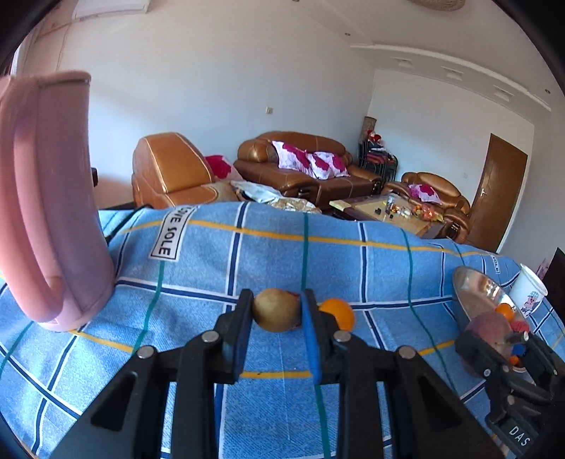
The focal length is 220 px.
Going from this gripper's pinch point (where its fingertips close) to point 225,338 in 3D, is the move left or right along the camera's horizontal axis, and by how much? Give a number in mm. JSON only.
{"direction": "left", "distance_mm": 19}

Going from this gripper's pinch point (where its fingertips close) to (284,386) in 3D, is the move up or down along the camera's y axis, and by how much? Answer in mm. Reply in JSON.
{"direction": "down", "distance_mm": 81}

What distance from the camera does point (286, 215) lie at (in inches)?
10.49

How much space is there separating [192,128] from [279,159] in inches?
39.61

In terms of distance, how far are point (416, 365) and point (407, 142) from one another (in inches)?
178.07

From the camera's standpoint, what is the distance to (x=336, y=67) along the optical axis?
2623 millimetres

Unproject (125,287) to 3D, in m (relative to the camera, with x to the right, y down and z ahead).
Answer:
(-0.164, 0.050, 0.189)

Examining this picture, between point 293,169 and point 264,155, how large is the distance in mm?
366

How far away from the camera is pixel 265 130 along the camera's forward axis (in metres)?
2.507

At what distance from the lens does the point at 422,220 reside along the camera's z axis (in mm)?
1630

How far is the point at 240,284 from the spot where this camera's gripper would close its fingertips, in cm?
10.0

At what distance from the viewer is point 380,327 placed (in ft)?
0.684

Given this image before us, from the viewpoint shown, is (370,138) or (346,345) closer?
(346,345)

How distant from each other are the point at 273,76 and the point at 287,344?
9.608ft

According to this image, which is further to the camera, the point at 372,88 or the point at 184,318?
the point at 372,88

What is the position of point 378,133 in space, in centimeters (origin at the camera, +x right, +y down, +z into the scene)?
(209.8, -221.4, 366.7)

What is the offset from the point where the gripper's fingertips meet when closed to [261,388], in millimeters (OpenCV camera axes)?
(-12, 80, 10)

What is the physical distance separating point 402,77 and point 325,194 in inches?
138.91

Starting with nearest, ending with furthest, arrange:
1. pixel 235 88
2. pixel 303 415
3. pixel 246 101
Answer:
1. pixel 303 415
2. pixel 235 88
3. pixel 246 101

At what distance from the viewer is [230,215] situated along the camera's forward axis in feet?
0.813

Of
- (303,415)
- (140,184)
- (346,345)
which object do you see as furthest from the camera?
(140,184)

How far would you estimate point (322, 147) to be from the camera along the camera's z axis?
289.6 cm

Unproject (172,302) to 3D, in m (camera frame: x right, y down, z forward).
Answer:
(-0.105, 0.062, 0.194)

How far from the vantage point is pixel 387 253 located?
0.260 meters

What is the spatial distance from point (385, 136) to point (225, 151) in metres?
3.251

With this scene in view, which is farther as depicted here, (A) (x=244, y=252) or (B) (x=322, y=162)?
(B) (x=322, y=162)

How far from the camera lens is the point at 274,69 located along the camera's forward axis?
2.092 m
